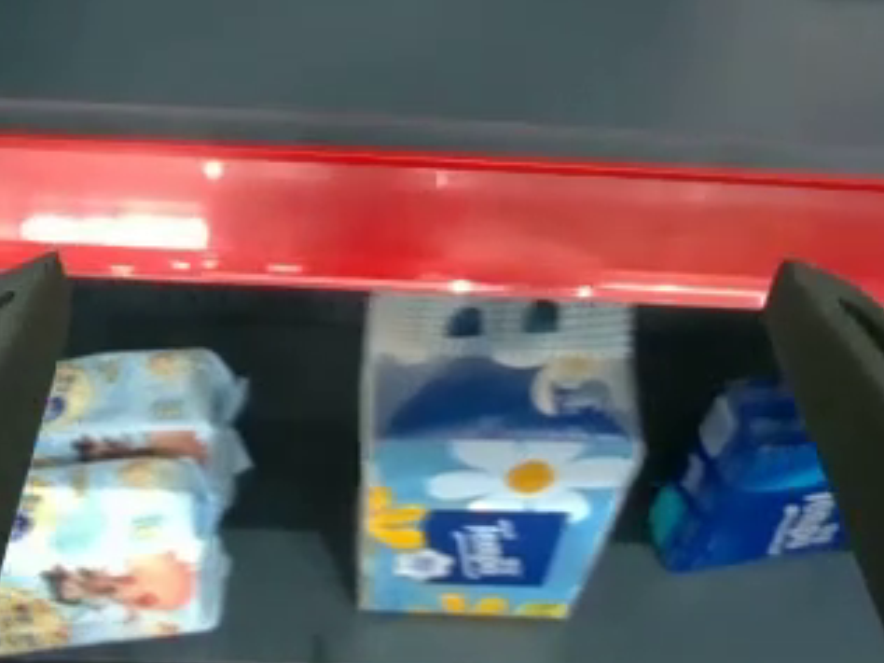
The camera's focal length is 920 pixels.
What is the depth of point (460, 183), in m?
0.253
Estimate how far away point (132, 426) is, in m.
0.582
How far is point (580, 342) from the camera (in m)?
0.484
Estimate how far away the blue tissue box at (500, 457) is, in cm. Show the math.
True size ≈ 14.1 cm
Endpoints: (365, 452), (639, 463)
Apparent size = √((639 - 365)² + (463 - 452)²) = 274 px
Distance = focal length · true size / apparent size = 920 · 14.1 / 274 = 47.3 cm
